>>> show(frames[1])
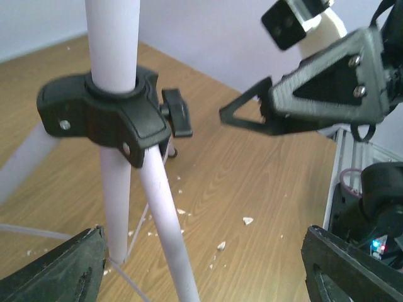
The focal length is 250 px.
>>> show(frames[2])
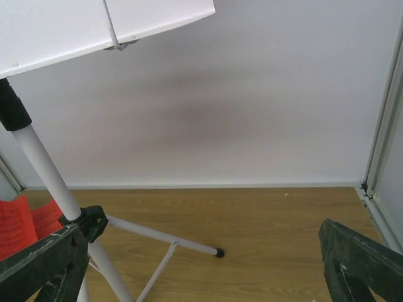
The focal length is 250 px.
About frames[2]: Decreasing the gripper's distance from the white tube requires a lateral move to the left.
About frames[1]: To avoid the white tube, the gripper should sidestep right.
